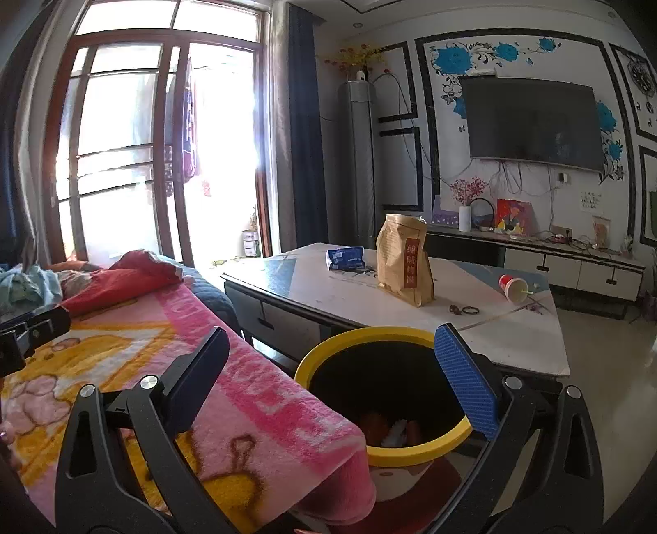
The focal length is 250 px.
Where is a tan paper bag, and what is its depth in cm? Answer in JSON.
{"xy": [402, 260], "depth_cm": 69.3}
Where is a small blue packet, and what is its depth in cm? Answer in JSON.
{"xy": [348, 258], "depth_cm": 106.7}
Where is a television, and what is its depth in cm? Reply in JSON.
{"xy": [514, 121], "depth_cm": 136.8}
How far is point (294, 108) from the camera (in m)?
1.750
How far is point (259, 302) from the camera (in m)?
0.940
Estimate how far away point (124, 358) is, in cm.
26.2
